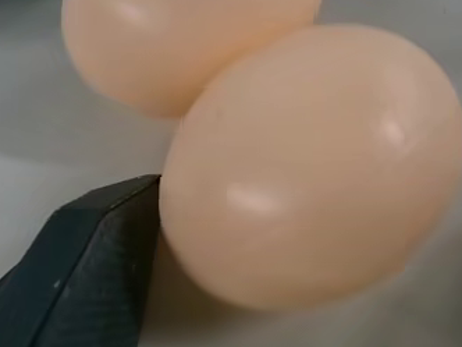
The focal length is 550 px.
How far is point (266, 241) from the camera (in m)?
0.070
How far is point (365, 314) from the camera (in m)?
0.098
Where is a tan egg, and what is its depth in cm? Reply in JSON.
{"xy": [313, 167], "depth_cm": 7.0}
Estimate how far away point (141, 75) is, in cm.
9.1
